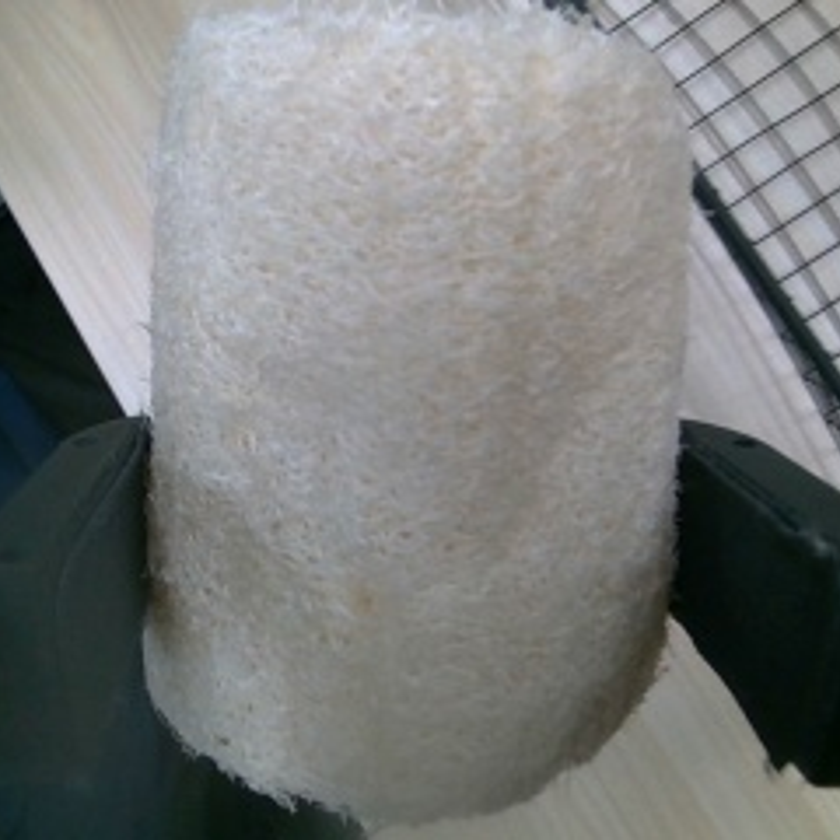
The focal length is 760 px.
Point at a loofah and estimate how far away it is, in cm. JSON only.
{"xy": [418, 404], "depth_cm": 6.9}
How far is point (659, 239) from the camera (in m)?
0.073
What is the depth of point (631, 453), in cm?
7.6
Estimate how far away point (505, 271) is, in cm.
6.7
